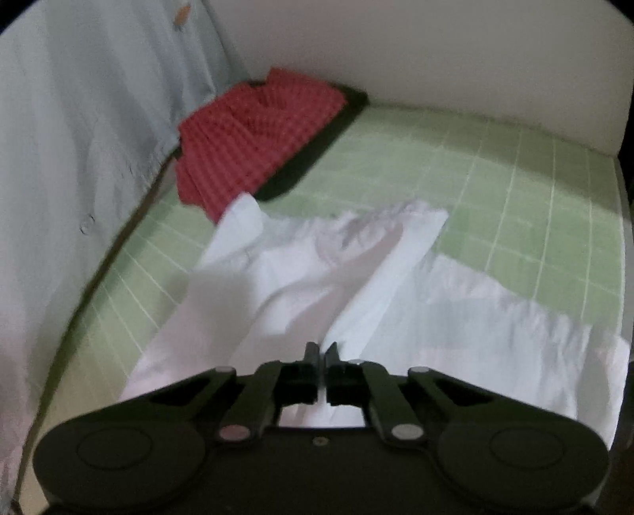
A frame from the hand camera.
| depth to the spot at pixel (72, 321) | 40.6 cm |
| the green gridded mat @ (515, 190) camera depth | 23.5 cm |
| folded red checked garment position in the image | (254, 135) |
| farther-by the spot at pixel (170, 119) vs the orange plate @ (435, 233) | No orange plate visible |
